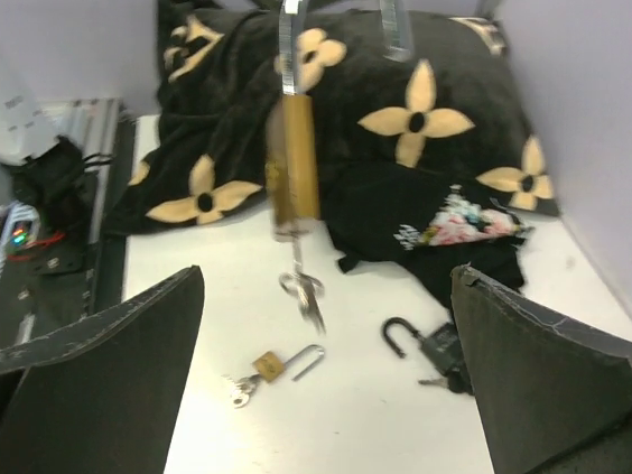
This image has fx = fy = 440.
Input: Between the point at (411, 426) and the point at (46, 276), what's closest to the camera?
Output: point at (411, 426)
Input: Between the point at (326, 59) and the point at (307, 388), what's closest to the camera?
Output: point at (307, 388)
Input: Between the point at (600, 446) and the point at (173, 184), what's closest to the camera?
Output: point at (600, 446)
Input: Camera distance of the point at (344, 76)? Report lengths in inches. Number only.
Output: 24.8
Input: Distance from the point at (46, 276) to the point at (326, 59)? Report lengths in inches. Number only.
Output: 19.2
